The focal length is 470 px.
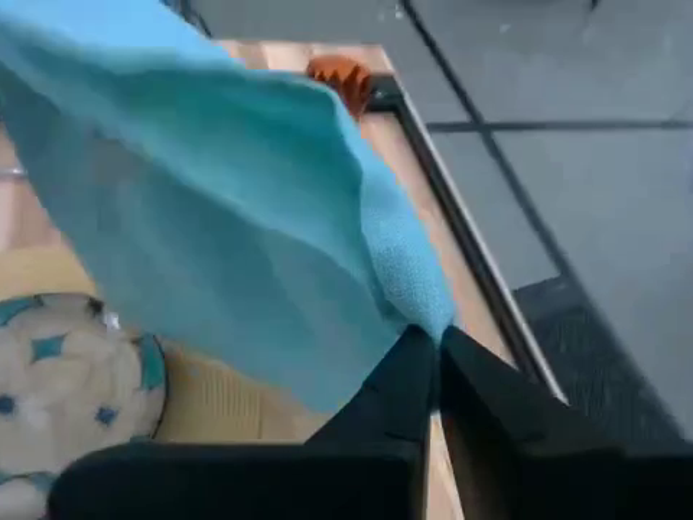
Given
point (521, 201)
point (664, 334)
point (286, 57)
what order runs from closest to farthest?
point (286, 57) < point (664, 334) < point (521, 201)

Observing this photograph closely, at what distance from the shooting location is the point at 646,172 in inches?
88.25

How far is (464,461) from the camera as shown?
0.259 feet

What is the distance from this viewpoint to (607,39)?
298.9 cm

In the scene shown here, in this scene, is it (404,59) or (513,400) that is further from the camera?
(404,59)

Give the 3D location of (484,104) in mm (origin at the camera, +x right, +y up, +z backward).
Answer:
(692, 777, -2295)

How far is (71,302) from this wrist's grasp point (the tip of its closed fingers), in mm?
472

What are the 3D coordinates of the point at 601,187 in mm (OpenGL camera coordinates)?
(1198, 343, -2101)

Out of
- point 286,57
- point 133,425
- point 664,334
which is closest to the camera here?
point 133,425

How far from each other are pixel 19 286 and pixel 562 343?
82.0 centimetres

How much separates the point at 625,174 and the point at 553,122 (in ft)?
1.456

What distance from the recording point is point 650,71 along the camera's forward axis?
285.4cm

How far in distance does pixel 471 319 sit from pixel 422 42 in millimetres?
2355

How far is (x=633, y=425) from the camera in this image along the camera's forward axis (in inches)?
30.30

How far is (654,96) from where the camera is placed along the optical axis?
2.691 metres

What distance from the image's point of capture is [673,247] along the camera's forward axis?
1958 millimetres

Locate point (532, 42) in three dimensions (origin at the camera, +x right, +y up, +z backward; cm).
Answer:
(113.7, 133.2, -277.4)

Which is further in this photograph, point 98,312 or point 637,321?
point 637,321

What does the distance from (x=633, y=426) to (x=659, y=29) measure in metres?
3.652

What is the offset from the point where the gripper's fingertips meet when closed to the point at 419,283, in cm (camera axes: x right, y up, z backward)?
(-0.3, 1.4, -0.1)

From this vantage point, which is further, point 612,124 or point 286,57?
point 612,124

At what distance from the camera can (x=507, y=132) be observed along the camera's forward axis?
2.206 meters

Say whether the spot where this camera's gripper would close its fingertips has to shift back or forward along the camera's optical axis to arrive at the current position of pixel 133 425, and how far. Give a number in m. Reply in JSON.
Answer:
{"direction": "forward", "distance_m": 0.325}

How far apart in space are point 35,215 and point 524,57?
2.760 m

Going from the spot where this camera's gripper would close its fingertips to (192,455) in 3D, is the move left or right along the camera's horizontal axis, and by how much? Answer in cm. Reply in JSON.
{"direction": "left", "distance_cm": 3.1}

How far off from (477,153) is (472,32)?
108.0cm

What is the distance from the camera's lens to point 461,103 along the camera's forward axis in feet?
7.501
